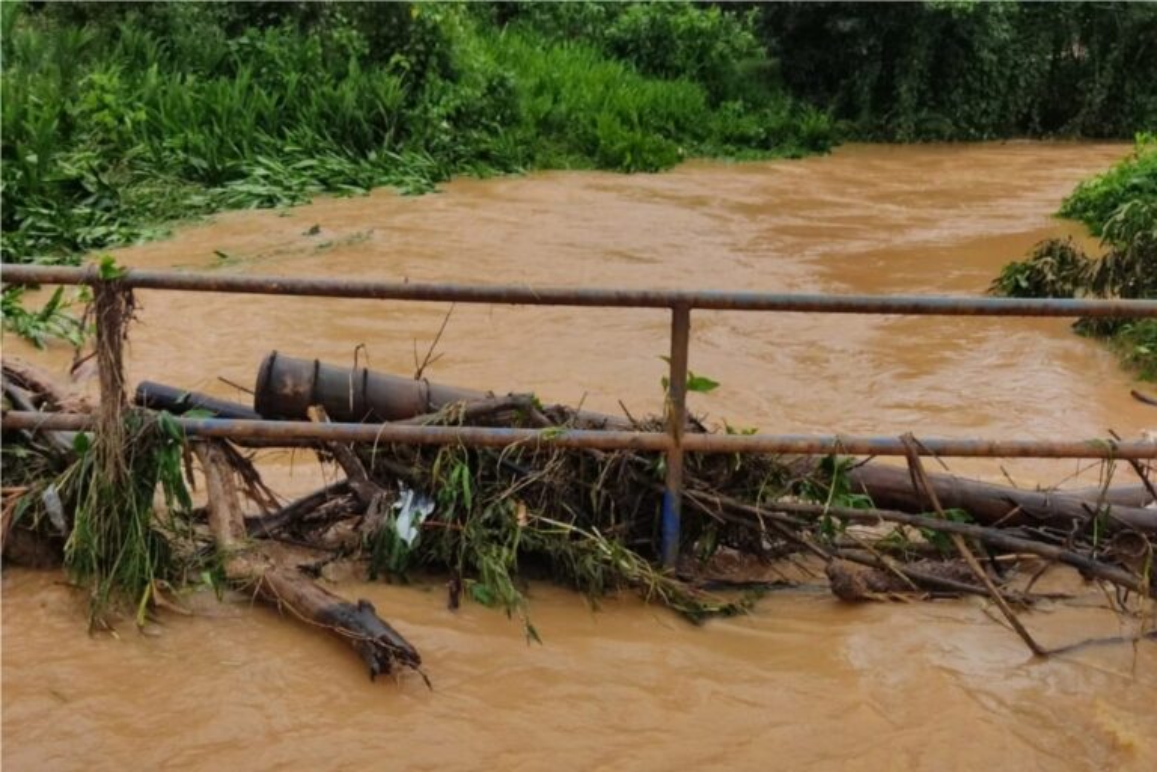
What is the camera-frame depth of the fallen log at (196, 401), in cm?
345.7
